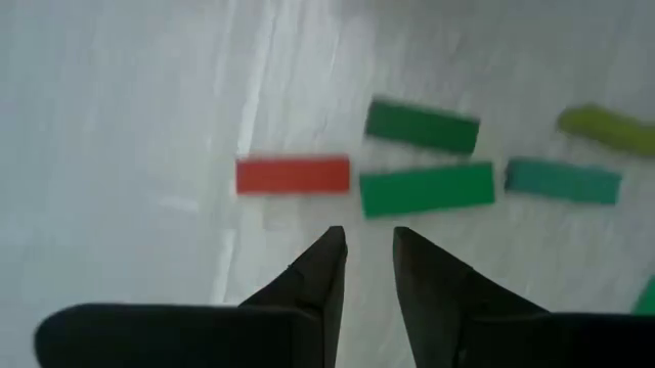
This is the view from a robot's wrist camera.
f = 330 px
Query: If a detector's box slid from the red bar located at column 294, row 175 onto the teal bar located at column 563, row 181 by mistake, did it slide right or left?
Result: right
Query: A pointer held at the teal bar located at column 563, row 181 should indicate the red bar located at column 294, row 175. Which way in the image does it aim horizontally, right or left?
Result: left
